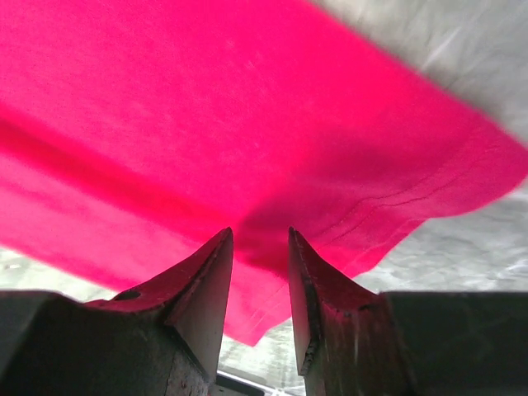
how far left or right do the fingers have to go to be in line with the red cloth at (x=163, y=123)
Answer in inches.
1.5 inches to the left
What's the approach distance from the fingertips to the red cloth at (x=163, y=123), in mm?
~22 millimetres
